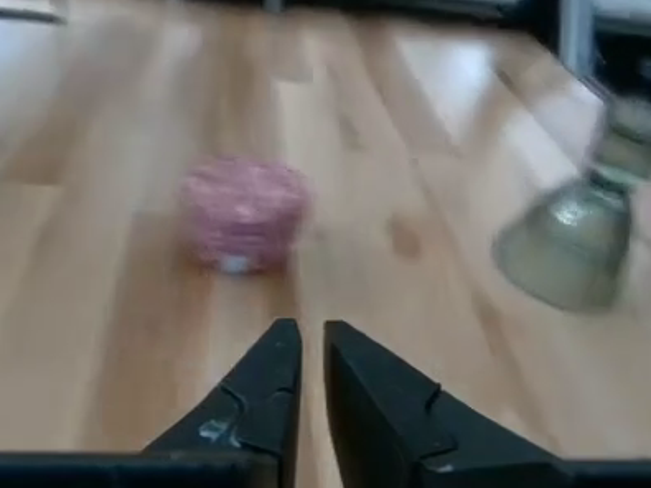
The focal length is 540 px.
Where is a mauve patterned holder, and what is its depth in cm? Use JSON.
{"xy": [244, 193], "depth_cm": 24.7}
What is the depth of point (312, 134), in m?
0.38
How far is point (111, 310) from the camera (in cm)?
23.8
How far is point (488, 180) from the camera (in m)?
0.36
